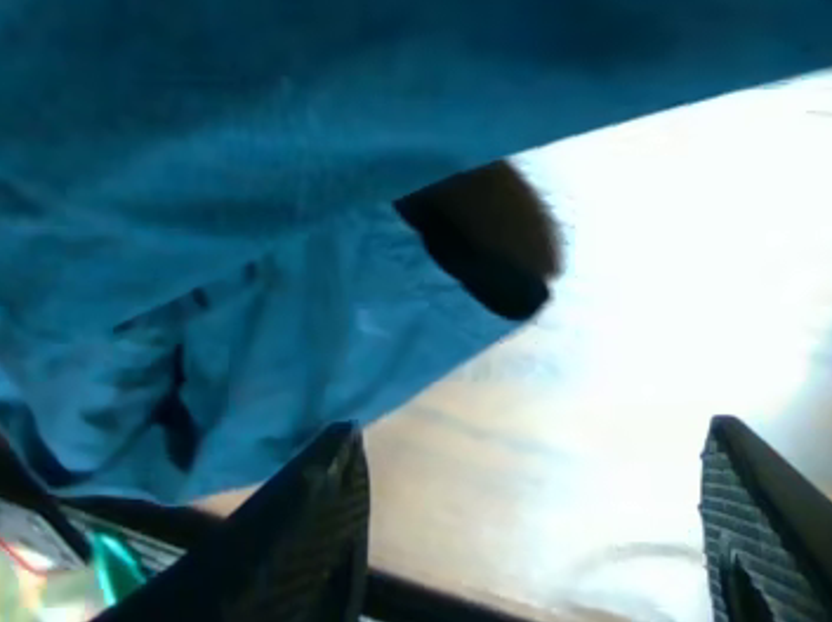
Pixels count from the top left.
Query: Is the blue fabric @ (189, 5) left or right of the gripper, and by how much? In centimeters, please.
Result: left by 7.8 cm
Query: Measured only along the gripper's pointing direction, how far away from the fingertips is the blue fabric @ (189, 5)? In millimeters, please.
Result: 104 mm
